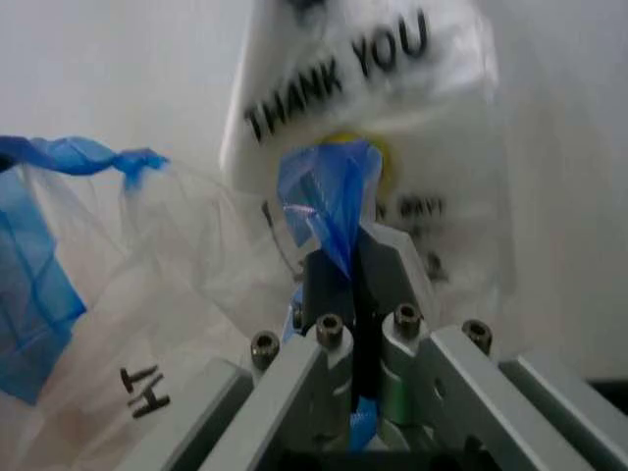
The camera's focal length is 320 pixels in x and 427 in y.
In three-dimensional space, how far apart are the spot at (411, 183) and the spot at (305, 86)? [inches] 6.0 inches
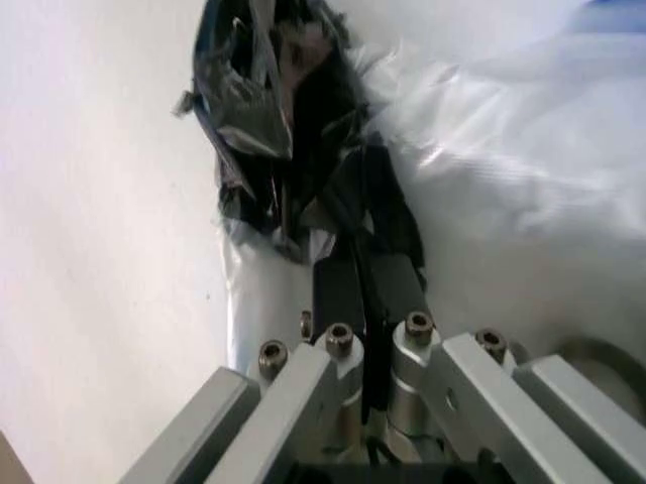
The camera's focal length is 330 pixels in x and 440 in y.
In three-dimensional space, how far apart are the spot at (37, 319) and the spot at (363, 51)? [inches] 17.8 inches
